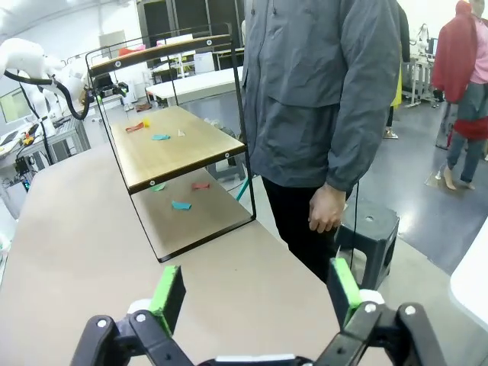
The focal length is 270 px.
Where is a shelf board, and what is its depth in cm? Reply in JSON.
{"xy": [148, 160], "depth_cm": 45.6}
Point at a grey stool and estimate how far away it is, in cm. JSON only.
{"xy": [377, 225], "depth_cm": 108.4}
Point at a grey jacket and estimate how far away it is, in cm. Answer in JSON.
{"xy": [322, 57], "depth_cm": 49.4}
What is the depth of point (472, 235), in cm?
127.4
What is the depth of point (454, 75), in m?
1.316
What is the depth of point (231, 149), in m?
0.452
